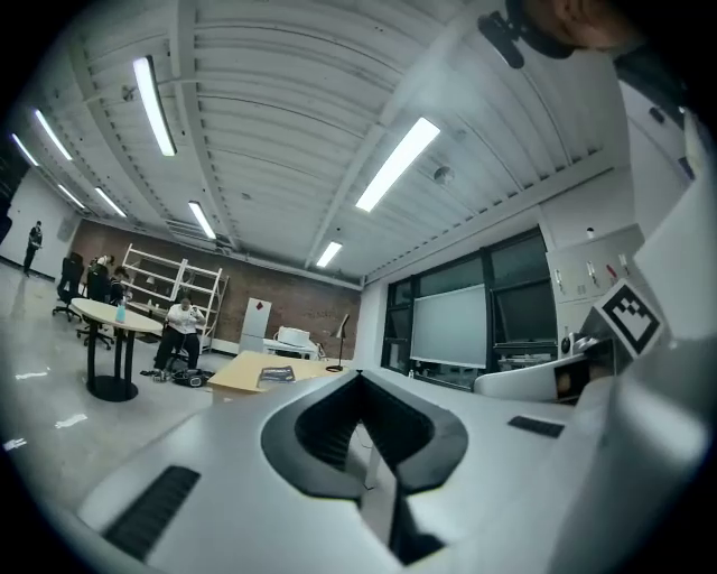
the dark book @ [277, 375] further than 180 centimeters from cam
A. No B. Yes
A.
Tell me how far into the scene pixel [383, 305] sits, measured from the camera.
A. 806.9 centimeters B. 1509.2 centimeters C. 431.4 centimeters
C.
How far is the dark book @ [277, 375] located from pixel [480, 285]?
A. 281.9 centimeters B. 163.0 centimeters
A.
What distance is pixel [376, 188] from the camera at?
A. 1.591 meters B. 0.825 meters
A.
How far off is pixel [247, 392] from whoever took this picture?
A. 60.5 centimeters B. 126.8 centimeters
A.
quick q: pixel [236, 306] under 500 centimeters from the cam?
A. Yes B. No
A.
